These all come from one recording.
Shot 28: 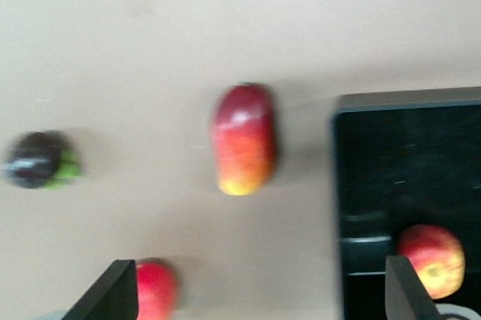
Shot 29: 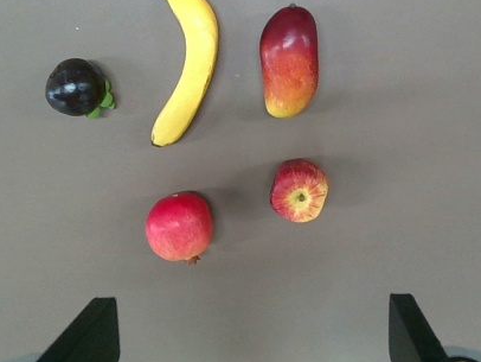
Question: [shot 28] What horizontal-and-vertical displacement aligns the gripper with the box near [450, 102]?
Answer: right by 156 mm, then up by 47 mm

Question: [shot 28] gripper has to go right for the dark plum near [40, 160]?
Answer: no

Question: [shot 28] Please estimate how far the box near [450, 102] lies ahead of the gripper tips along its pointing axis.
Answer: about 226 mm

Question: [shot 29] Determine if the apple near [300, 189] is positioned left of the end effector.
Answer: no

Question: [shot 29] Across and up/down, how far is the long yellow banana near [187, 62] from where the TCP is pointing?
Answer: left by 97 mm, then up by 108 mm

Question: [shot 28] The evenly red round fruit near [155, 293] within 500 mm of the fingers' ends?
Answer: yes

